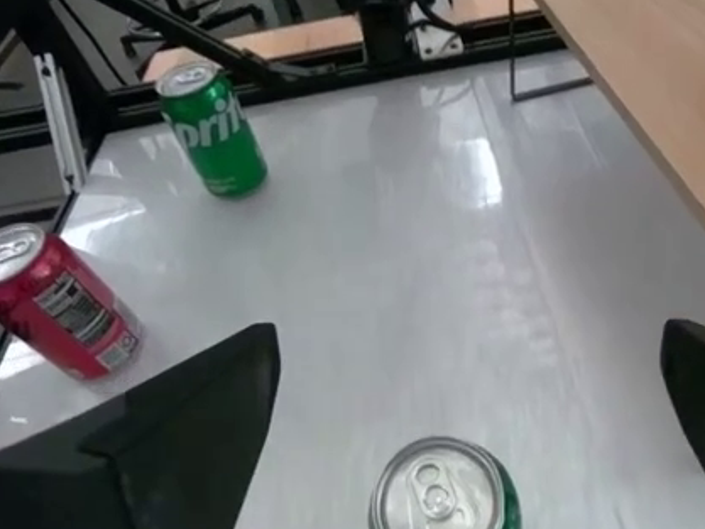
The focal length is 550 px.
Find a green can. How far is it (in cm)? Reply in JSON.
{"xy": [198, 103], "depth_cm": 47.7}
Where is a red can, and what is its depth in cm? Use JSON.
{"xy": [38, 289], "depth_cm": 36.1}
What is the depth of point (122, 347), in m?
0.432
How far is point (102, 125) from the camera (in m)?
0.676
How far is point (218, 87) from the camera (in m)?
0.485
